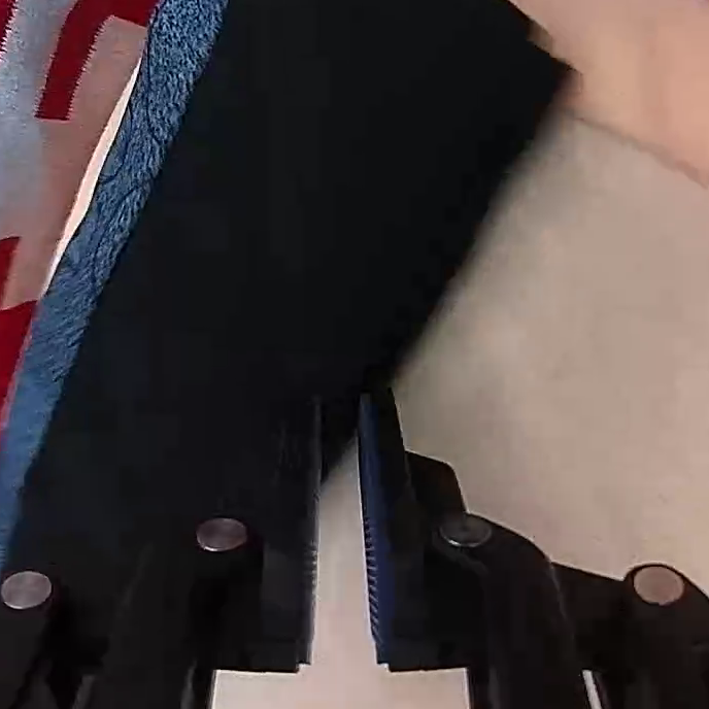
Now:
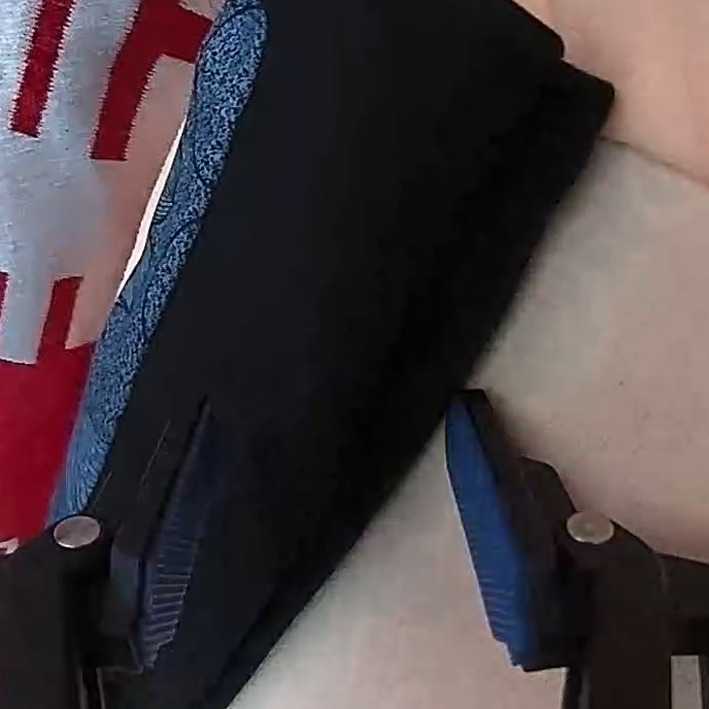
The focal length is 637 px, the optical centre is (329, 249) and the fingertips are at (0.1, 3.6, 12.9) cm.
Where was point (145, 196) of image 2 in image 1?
[87, 154]
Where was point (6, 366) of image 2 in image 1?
out of view
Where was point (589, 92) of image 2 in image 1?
[547, 70]
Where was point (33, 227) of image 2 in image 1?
out of view
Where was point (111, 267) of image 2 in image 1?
[49, 226]
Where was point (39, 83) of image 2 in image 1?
out of view
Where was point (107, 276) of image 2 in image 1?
[44, 235]
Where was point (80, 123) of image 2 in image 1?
[29, 82]
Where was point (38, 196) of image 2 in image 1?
out of view
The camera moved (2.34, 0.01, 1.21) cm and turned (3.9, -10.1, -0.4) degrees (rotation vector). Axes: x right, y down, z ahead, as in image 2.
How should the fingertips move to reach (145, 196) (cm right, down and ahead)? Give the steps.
Match in image 1: (87, 154)
Lens distortion: too large to triangulate
Depth by eye ≈ 28.8 cm
Right of the camera ≈ -8.6 cm
Down from the camera ≈ -2.5 cm
Offset = (right, down, depth) − fingertips = (-8.6, -2.5, 28.8) − (0.1, 3.6, 12.9) = (-8.7, -6.1, 15.9) cm
If I closed now, would that point be between the fingertips? no
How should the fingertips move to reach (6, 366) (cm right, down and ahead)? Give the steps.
Match in image 1: out of view, so can't triangulate
Depth by eye ≈ 31.3 cm
Right of the camera ≈ -17.7 cm
Down from the camera ≈ 6.4 cm
Offset = (right, down, depth) − fingertips = (-17.7, 6.4, 31.3) − (0.1, 3.6, 12.9) = (-17.8, 2.8, 18.4) cm
If I closed now, would that point be between the fingertips? no
